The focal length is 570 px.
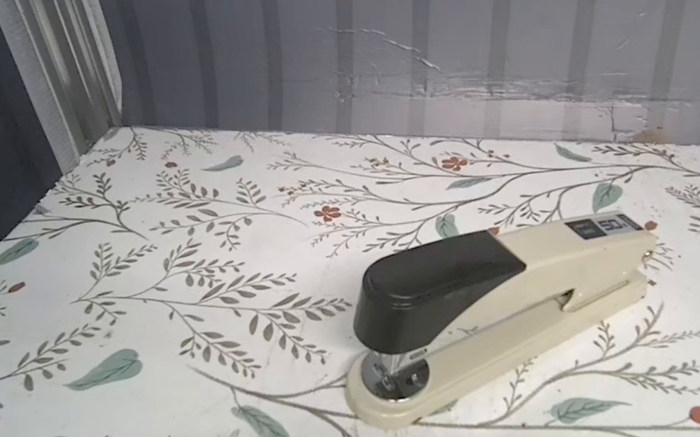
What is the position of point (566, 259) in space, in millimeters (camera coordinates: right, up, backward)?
(87, -16, -226)

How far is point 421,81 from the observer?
0.42 metres

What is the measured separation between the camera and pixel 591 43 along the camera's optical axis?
38.9 cm

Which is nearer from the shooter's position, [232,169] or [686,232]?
[686,232]

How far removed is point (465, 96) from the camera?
421 mm

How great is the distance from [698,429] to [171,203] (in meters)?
0.29

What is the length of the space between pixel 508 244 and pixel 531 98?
0.720 feet

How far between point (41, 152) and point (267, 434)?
318 millimetres

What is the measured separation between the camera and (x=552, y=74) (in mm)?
403

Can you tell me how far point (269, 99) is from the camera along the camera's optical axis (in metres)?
0.46

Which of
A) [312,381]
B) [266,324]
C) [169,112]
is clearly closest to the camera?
[312,381]

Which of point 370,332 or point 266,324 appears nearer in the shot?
point 370,332

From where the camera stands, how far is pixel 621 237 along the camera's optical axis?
24.5 cm

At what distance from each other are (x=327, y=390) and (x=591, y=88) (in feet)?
0.94

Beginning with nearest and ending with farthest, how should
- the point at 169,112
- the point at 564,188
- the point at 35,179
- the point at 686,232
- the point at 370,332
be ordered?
the point at 370,332
the point at 686,232
the point at 564,188
the point at 35,179
the point at 169,112

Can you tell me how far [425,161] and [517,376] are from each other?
0.564 ft

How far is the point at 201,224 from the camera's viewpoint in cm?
33.4

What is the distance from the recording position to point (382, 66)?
42.3cm

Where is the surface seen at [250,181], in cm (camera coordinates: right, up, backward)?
(-6.4, 2.1, -36.9)

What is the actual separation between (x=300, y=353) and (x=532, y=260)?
107 mm

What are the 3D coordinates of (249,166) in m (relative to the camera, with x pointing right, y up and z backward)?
(-0.067, 0.031, -0.385)

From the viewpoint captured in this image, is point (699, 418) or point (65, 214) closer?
point (699, 418)

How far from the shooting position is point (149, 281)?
0.30m
